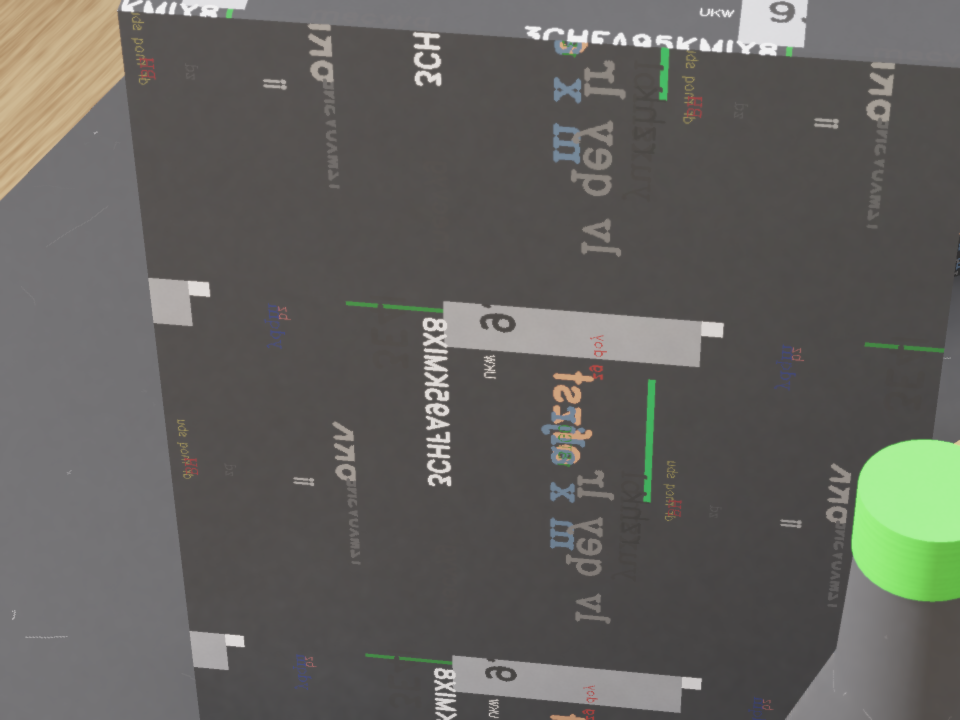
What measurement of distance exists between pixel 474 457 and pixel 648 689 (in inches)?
3.74

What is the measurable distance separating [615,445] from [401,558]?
74 mm

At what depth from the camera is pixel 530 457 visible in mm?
708

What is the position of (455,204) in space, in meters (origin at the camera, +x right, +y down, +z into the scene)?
(-0.006, -0.037, 0.657)

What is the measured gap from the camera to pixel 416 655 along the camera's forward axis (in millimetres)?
763

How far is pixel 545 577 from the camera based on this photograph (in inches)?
28.98

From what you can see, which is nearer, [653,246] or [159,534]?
[653,246]

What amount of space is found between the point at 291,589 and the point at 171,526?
0.140m

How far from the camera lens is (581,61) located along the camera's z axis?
2.050ft

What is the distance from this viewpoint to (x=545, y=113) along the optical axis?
636 mm

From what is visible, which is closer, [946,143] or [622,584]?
[946,143]

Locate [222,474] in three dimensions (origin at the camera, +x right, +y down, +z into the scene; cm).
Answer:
(-6.8, 3.0, 72.7)

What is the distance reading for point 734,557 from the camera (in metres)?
0.722

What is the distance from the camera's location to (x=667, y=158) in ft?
2.098

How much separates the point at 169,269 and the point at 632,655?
6.75 inches

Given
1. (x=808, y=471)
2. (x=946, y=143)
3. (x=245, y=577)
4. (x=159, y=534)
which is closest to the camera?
(x=946, y=143)

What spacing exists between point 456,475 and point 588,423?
0.133 ft

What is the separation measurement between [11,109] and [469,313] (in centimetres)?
205.6

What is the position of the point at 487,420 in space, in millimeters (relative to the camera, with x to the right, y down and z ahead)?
(2, 15, 702)

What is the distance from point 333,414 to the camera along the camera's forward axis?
0.707 metres

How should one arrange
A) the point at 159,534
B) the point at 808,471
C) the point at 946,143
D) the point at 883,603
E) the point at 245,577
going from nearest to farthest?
the point at 883,603 → the point at 946,143 → the point at 808,471 → the point at 245,577 → the point at 159,534

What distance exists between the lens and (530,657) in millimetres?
758
